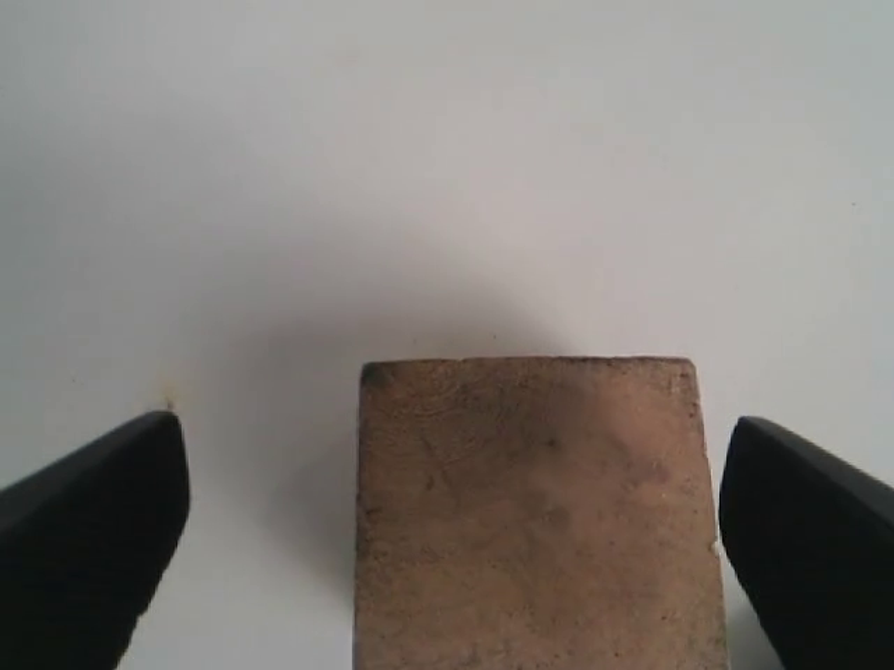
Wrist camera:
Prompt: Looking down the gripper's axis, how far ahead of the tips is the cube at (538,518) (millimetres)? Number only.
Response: 23

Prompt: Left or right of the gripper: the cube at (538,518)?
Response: right

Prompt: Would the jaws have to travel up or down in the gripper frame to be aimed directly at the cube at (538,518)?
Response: down

